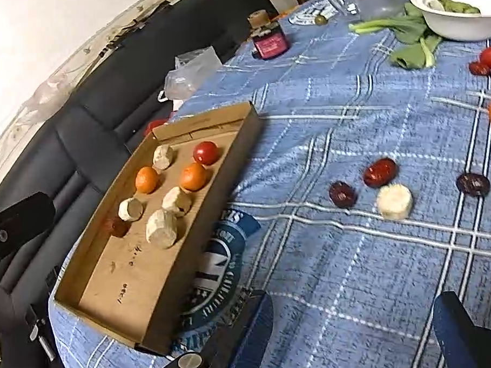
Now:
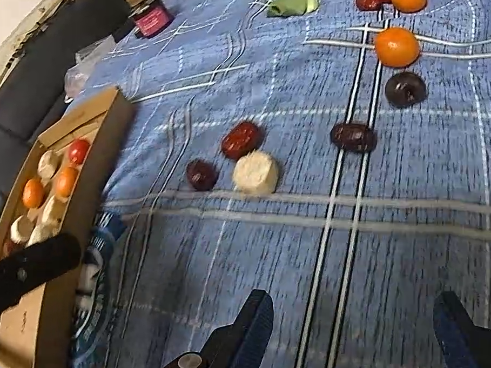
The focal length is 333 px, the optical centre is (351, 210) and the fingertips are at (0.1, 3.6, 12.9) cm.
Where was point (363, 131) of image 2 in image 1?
[483, 181]
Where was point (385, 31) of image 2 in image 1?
out of view
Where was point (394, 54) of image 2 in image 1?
out of view
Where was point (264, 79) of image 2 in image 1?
[396, 124]
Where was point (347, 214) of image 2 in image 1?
[465, 241]
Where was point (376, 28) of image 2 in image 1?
[490, 95]
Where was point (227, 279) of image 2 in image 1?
[364, 280]
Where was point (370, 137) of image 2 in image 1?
[486, 186]
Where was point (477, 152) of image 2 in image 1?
out of view
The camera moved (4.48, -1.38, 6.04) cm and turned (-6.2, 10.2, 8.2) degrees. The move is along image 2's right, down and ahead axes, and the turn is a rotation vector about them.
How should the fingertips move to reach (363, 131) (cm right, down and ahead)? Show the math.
Match in image 1: (483, 181)
Lens distortion: too large to triangulate
Estimated depth ~ 19.3 cm
Right of the camera ~ 0.8 cm
Down from the camera ~ -4.7 cm
From the fingertips = (right, down, depth) - fingertips = (0.8, -4.7, 19.3) - (0.1, 3.6, 12.9) = (0.7, -8.3, 6.4) cm
Is that point where the fingertips would close? no
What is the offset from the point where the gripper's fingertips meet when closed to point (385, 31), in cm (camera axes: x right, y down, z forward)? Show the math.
Match in image 1: out of view, so can't triangulate
Estimated depth ~ 22.3 cm
Right of the camera ~ 2.6 cm
Down from the camera ~ -13.5 cm
From the fingertips = (right, down, depth) - fingertips = (2.6, -13.5, 22.3) - (0.1, 3.6, 12.9) = (2.5, -17.1, 9.4) cm
Is that point where the fingertips would close? no
